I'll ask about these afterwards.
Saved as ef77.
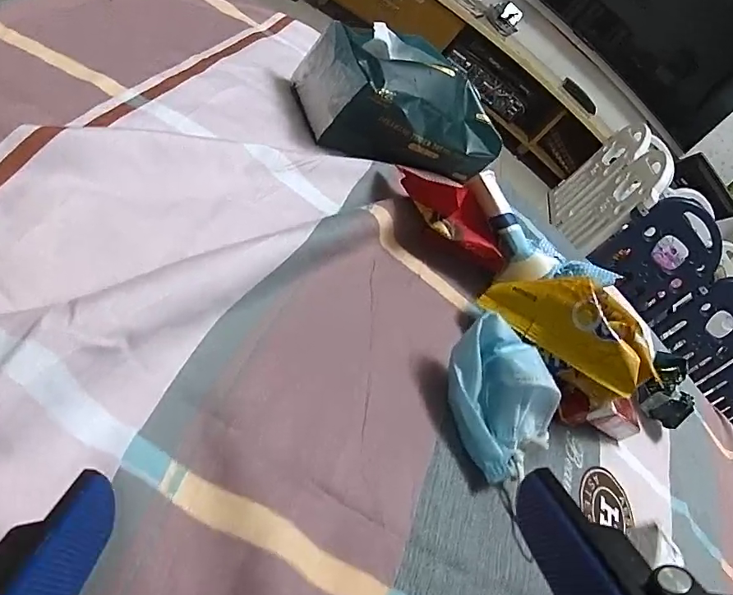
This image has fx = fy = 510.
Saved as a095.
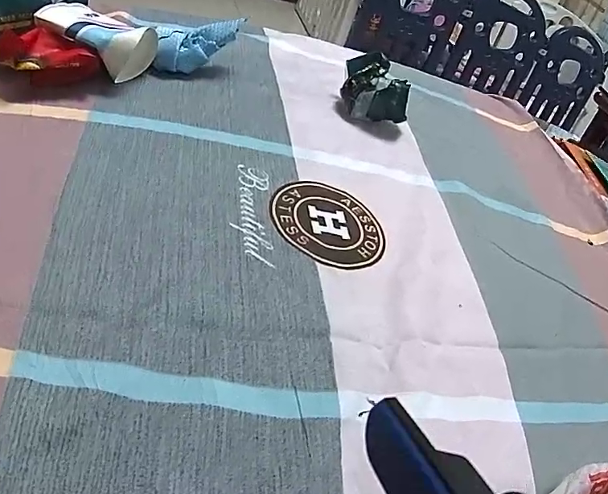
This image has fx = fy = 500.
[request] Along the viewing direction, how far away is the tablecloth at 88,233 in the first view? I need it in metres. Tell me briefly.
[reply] It's roughly 0.200 meters from the lens.
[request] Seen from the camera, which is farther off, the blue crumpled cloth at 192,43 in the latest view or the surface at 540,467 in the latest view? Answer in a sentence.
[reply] The blue crumpled cloth at 192,43 in the latest view is more distant.
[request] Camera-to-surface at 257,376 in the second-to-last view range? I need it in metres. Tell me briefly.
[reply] It's 0.214 meters away.
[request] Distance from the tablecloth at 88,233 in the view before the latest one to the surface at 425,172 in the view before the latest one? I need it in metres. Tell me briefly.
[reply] 0.277 meters or so.
